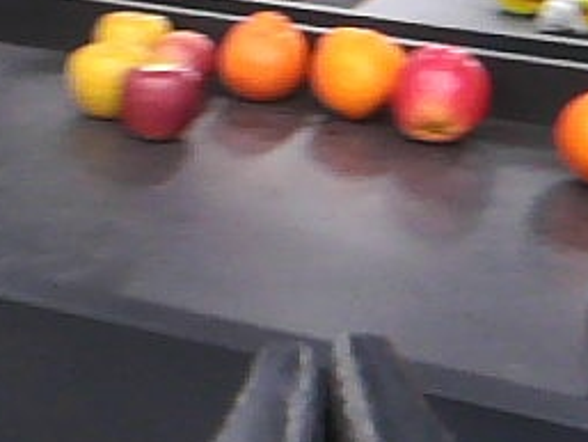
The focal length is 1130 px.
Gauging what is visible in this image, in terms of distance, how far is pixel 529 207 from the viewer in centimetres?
97.3

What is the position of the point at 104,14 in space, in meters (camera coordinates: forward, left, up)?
(1.329, 0.225, 0.243)

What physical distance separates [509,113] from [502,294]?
0.442 meters

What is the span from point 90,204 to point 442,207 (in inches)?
11.55

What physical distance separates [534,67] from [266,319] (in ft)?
1.840

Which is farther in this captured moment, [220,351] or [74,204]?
[74,204]

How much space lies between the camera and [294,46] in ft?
3.924

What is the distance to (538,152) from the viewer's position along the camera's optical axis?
1121 millimetres

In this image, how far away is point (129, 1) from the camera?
132.7cm

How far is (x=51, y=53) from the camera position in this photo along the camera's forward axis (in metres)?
1.351

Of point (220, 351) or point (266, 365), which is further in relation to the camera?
point (220, 351)

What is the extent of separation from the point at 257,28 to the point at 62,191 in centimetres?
34.7

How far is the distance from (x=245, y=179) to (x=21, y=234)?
219 mm

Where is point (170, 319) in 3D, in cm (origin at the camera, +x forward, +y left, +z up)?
(60.0, 6.5, -5.1)

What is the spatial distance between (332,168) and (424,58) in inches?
6.25

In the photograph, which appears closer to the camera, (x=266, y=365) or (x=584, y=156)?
(x=266, y=365)

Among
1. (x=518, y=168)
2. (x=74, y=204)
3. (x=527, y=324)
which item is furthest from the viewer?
(x=518, y=168)

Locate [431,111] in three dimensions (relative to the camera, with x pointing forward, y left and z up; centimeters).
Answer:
(108.8, -13.3, 10.6)

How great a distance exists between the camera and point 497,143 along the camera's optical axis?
1137 millimetres

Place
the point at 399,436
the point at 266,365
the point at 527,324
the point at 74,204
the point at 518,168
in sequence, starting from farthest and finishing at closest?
1. the point at 518,168
2. the point at 74,204
3. the point at 527,324
4. the point at 266,365
5. the point at 399,436

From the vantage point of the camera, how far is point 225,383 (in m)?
0.589

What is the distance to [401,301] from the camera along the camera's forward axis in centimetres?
79.3

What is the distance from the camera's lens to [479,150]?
1.117 metres
